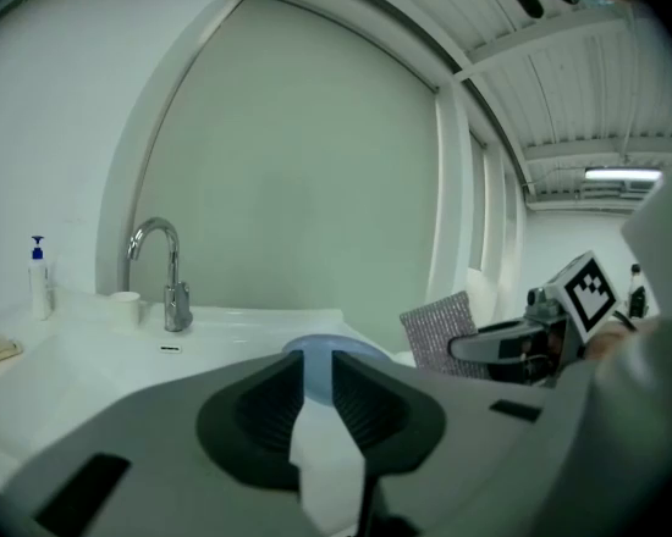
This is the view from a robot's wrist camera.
Out of the spot at pixel (178, 161) and the spot at pixel (350, 231), closest to the camera is the spot at pixel (178, 161).
The spot at pixel (220, 291) has a depth from the camera of 56.4 cm.
Of the spot at pixel (390, 348) and the spot at pixel (331, 110), the one nearer the lens is the spot at pixel (331, 110).
